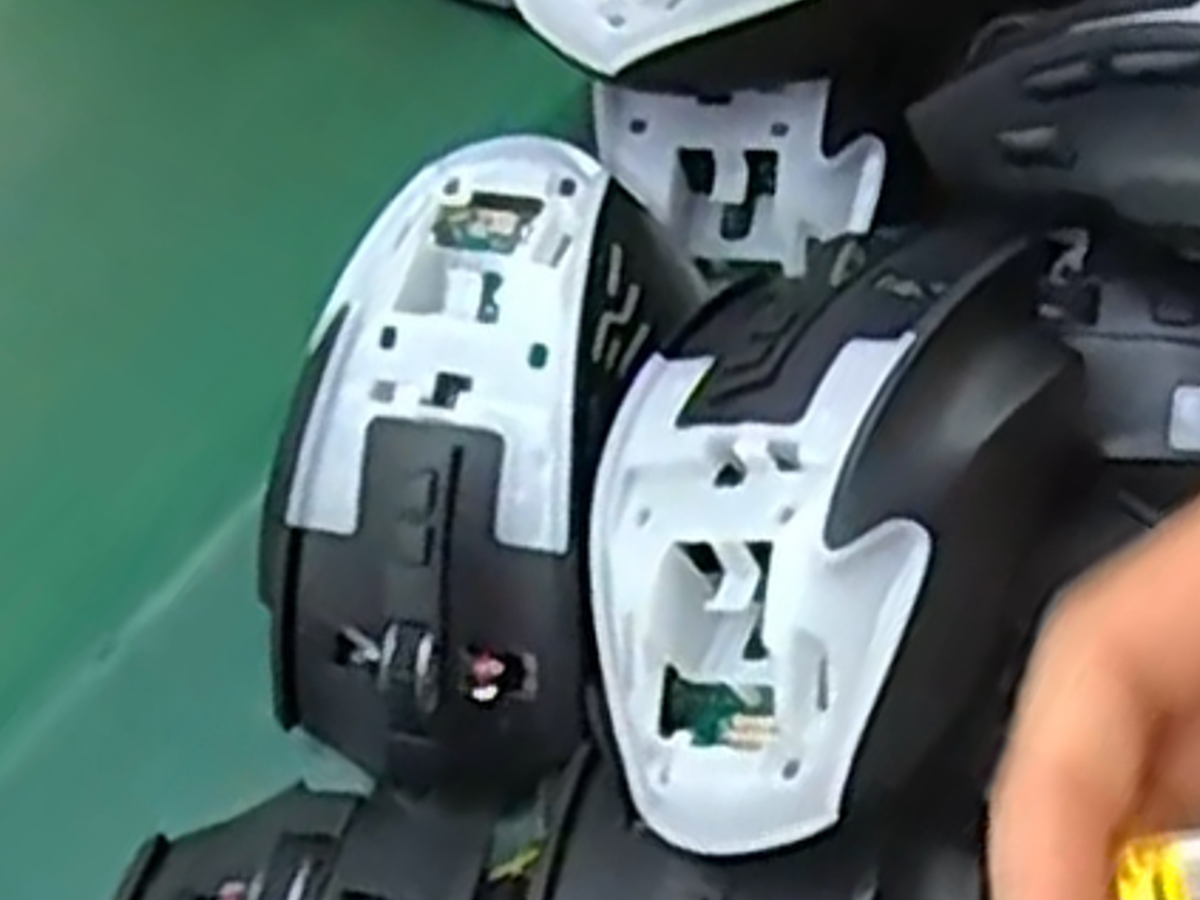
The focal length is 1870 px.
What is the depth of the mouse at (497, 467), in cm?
34.5
